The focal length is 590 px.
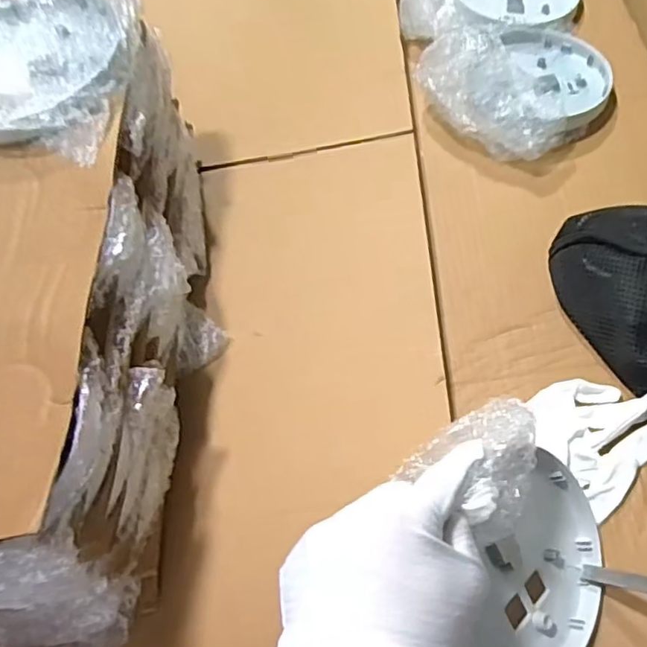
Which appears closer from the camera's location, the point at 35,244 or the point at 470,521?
the point at 470,521

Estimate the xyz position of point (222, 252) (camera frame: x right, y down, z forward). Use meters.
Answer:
(-0.078, -0.056, 0.538)

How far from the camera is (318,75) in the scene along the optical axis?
63.7 centimetres

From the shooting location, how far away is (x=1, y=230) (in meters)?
0.419

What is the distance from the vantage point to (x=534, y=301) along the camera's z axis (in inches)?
18.30

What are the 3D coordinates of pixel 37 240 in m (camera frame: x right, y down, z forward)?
(-0.165, -0.046, 0.406)

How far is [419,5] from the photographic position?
61.6cm

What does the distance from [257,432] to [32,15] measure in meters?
0.339

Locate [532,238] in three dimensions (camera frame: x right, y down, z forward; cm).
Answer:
(18.3, -7.2, 49.6)

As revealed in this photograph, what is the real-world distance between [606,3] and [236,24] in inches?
15.39

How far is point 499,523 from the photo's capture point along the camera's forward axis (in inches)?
12.11

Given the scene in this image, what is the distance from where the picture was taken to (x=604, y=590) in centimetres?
33.8

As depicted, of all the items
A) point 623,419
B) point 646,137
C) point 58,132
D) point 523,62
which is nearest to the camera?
point 623,419

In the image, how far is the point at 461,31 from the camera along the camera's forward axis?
0.594 metres

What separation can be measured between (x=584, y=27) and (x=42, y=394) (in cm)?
61.1

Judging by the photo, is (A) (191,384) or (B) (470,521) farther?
(A) (191,384)

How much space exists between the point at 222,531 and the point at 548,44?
0.547 m

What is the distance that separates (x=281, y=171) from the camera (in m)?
0.580

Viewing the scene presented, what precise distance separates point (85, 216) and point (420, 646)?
1.050ft

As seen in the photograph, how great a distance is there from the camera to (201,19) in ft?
2.286

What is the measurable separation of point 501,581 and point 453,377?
0.163m

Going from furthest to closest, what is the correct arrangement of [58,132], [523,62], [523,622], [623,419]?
[523,62]
[58,132]
[623,419]
[523,622]

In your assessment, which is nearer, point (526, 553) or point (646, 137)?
point (526, 553)
